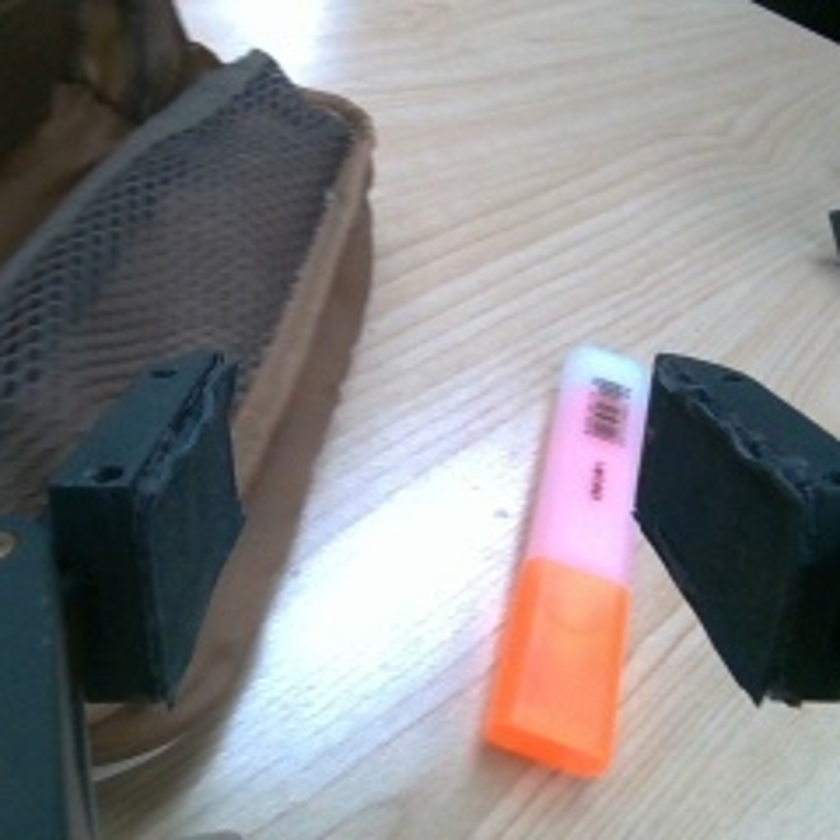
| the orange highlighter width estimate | 1 in |
